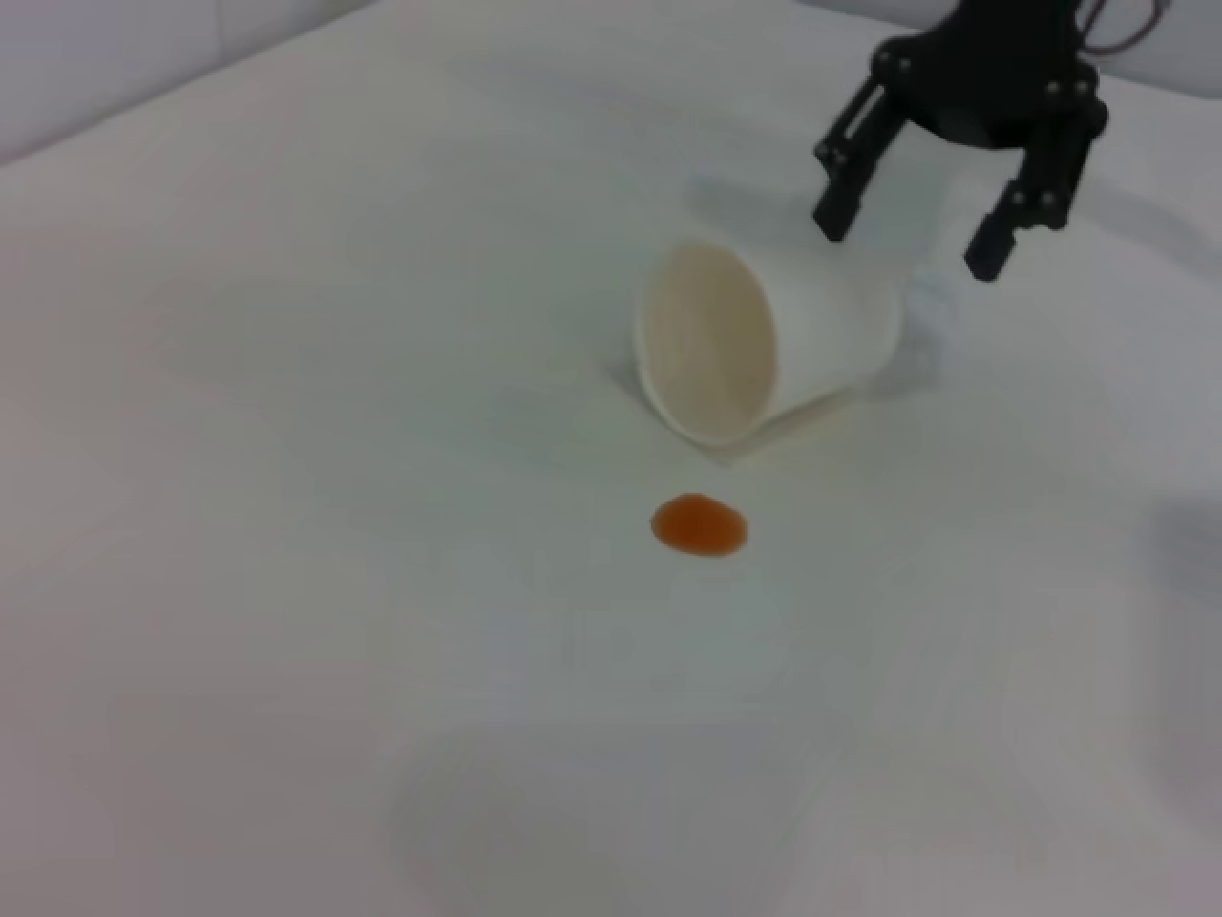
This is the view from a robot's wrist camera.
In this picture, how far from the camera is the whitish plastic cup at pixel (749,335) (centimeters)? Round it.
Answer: That's 42 cm.
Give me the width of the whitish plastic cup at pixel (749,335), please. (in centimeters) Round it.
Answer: Best guess: 6 cm.
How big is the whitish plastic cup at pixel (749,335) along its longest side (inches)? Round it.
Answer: That's around 4 in.
